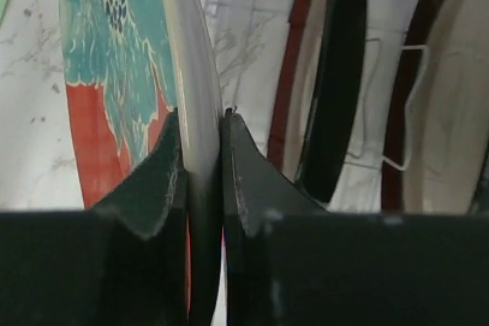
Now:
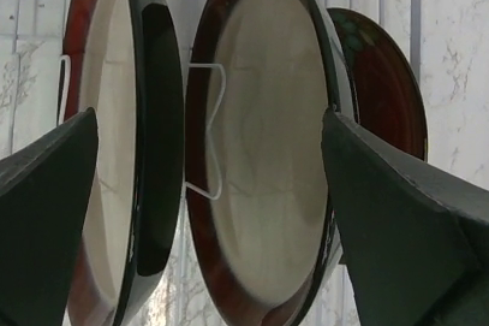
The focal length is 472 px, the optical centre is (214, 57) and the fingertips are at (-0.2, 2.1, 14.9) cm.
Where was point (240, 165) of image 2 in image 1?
[436, 146]
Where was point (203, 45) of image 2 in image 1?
[416, 29]
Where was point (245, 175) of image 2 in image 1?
[439, 155]
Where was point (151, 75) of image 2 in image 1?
[340, 48]
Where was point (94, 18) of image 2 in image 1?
out of view
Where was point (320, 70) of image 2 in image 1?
out of view
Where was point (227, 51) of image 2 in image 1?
[438, 35]
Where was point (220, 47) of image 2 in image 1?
[432, 31]
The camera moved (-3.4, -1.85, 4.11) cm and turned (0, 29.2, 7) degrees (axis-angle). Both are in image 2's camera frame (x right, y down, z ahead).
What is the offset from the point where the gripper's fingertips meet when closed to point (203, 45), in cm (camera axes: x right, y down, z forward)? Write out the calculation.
Same point in image 1: (416, 29)
Lens distortion: small
Without the rotation = (416, 29) rotated by (0, -29.2, -7) degrees = (160, 23)
Disparity in x = 160 − 203 = -43 px
Pixels from centre = 160 − 214 = -54 px
Depth = (focal length × move right − pixels from centre × move ahead) / disparity = (472 × (-3.4) − (-54) × 4.11) / (-43) = (-1604.8 − (-221.94)) / (-43) = -1382.86 / (-43) = 32.2 cm
Right of the camera = (x − centre x) × depth / focal length = (203 − 214) × 32.2 / 472 = -0.8 cm
Down from the camera = (y − centre y) × depth / focal length = (45 − 57) × 32.2 / 472 = -0.8 cm
From the fingertips = (right, down, depth) − fingertips = (-0.8, -0.8, 32.2) − (-0.2, 2.1, 14.9) = (-0.6, -2.9, 17.3) cm
Would closing now pinch that exact spot? no
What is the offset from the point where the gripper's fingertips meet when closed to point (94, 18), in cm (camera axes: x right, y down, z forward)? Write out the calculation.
Same point in image 1: out of view, so can't triangulate
Depth by eye ≈ 28.8 cm
Right of the camera = (x − centre x) × depth / focal length = (94 − 214) × 28.8 / 472 = -7.3 cm
Down from the camera = (y − centre y) × depth / focal length = (18 − 57) × 28.8 / 472 = -2.4 cm
From the fingertips = (right, down, depth) − fingertips = (-7.3, -2.4, 28.8) − (-0.2, 2.1, 14.9) = (-7.1, -4.5, 13.9) cm
Would closing now pinch that exact spot? no
